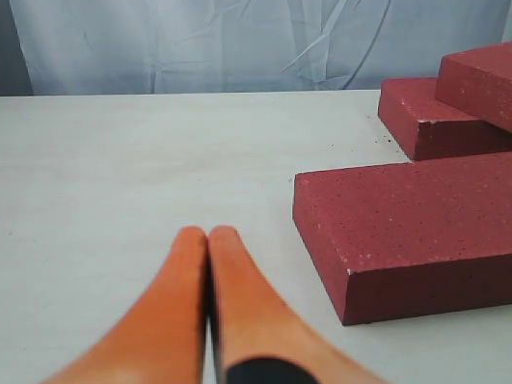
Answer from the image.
how far left or right do the fingers have to go to be in line with the brick at (x=406, y=240)
A. left: 0.138 m
B. right: 0.138 m

B

How far does the hand have to reach forward to get level with the brick at (x=406, y=240)?
A. 0.182 m
B. 0.277 m

A

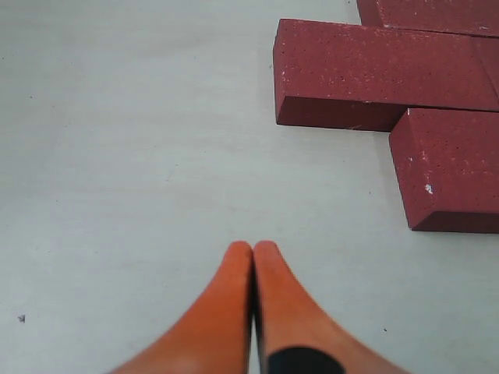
how far left or right do the fingers have to go to be in line with the brick at (x=444, y=149)
A. right: 0.190 m
B. left: 0.190 m

A

How far does the hand have to reach forward to get level with the brick at (x=444, y=149)?
A. 0.396 m
B. 0.602 m
C. 0.260 m
D. 0.916 m

C

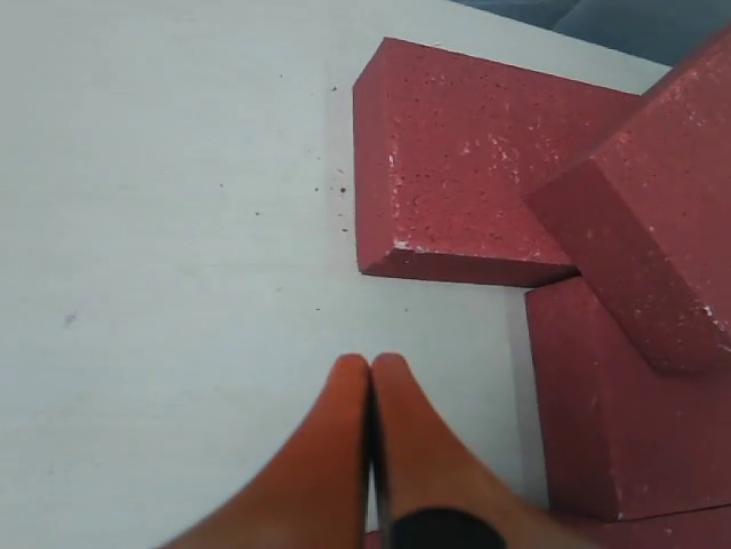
how far left or right do the fingers have to go to be in line with the brick at (x=460, y=134)
A. right: 0.048 m
B. left: 0.048 m

A

How far does the hand have to reach forward to get level with the brick at (x=460, y=134)?
A. 0.193 m
B. 0.115 m

A

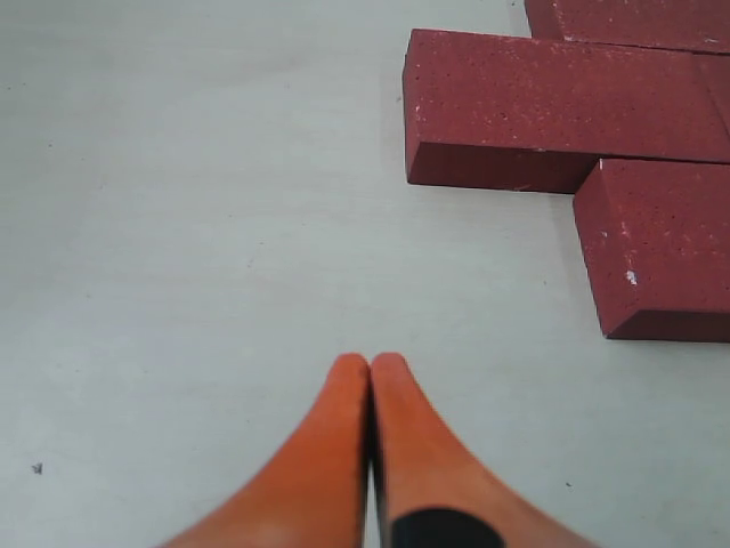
how far left or right do the fingers have to go to be in line with the brick at (x=653, y=219)
A. left: 0.191 m
B. right: 0.191 m

B

How far does the hand have to reach forward to get level with the brick at (x=653, y=219)?
A. 0.151 m
B. 0.260 m

B

